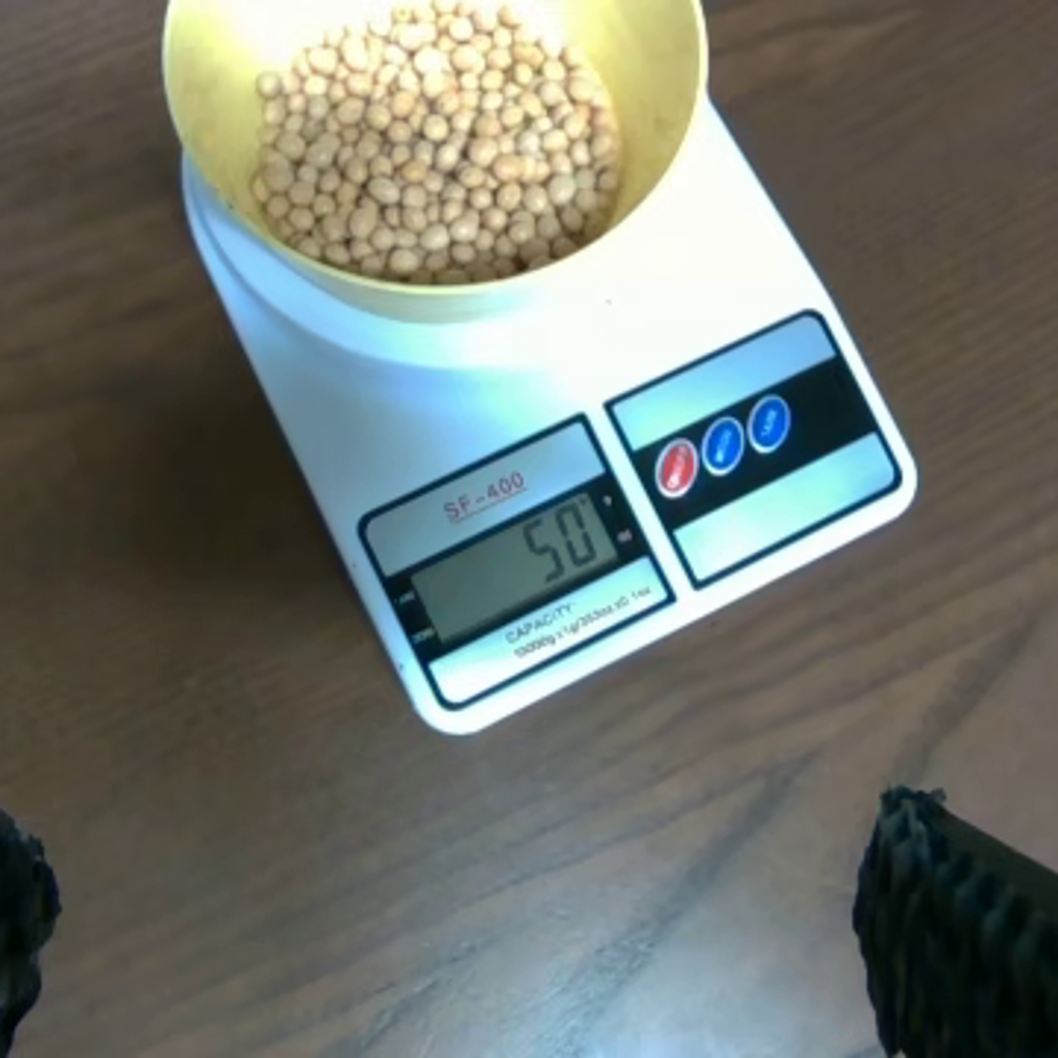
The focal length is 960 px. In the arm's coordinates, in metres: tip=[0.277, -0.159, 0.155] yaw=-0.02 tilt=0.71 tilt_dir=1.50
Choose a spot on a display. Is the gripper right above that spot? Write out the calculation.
Display: at (548, 548)
Spot straight below the gripper: (431, 814)
Offset right in the picture ≈ 0.030 m
Offset up in the picture ≈ 0.068 m
Picture right, in the arm's axes = (cos(yaw), sin(yaw)) = (cos(-0.02), sin(-0.02)) = (1.000, -0.020)
Picture up, in the arm's axes = (-sin(yaw), cos(yaw)) = (0.020, 1.000)
Move = offset right × picture right + offset up × picture up = 0.030 × (1.000, -0.020) + 0.068 × (0.020, 1.000) = (0.031, 0.067) m
New position = tip + move = (0.277, -0.159) + (0.031, 0.067) = (0.308, -0.092) m
Distance to move = √(0.031² + 0.067²) = 0.074 m
Lined up (within 0.02 m)? 0.074 ≥ 0.02, so no
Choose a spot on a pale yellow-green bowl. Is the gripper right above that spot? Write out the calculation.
Pale yellow-green bowl: at (207, 89)
Spot straight below the gripper: (431, 814)
Offset right in the picture ≈ -0.054 m
Offset up in the picture ≈ 0.161 m
Picture right, in the arm's axes = (cos(yaw), sin(yaw)) = (cos(-0.02), sin(-0.02)) = (1.000, -0.020)
Picture up, in the arm's axes = (-sin(yaw), cos(yaw)) = (0.020, 1.000)
Move = offset right × picture right + offset up × picture up = -0.054 × (1.000, -0.020) + 0.161 × (0.020, 1.000) = (-0.051, 0.162) m
New position = tip + move = (0.277, -0.159) + (-0.051, 0.162) = (0.226, 0.003) m
Distance to move = √((-0.051)² + 0.162²) = 0.170 m
Lined up (within 0.02 m)? 0.170 ≥ 0.02, so no
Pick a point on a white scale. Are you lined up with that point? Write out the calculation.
White scale: at (574, 486)
Spot straight below the gripper: (431, 814)
Offset right in the picture ≈ 0.036 m
Offset up in the picture ≈ 0.084 m
Picture right, in the arm's axes = (cos(yaw), sin(yaw)) = (cos(-0.02), sin(-0.02)) = (1.000, -0.020)
Picture up, in the arm's axes = (-sin(yaw), cos(yaw)) = (0.020, 1.000)
Move = offset right × picture right + offset up × picture up = 0.036 × (1.000, -0.020) + 0.084 × (0.020, 1.000) = (0.038, 0.083) m
New position = tip + move = (0.277, -0.159) + (0.038, 0.083) = (0.315, -0.076) m
Distance to move = √(0.038² + 0.083²) = 0.091 m
Lined up (within 0.02 m)? 0.091 ≥ 0.02, so no
